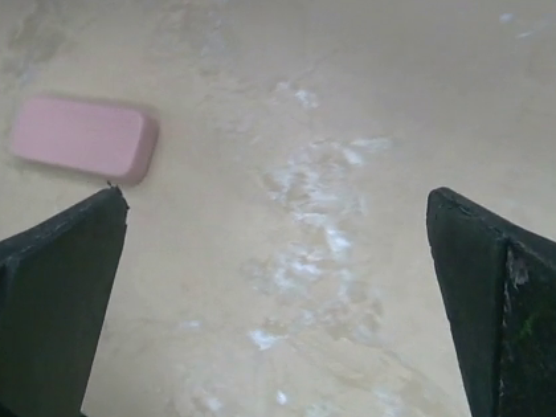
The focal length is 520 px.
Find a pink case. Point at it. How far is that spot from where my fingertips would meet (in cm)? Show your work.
Where the fingertips would meet: at (270, 202), depth: about 15.0 cm
Pink case: at (99, 139), depth: about 52.2 cm
Ahead = object depth - fingertip depth = 52.2 - 15.0 = 37.2 cm
Right of the fingertips: about -17.5 cm
Down from the fingertips: about -2.4 cm
Straight-line distance = sqrt(ahead^2 + right^2 + down^2) = sqrt(37.2^2 + (-17.5)^2 + (-2.4)^2) = 41.2 cm
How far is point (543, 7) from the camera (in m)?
0.42
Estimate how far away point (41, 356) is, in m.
0.10
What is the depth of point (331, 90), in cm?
46.9
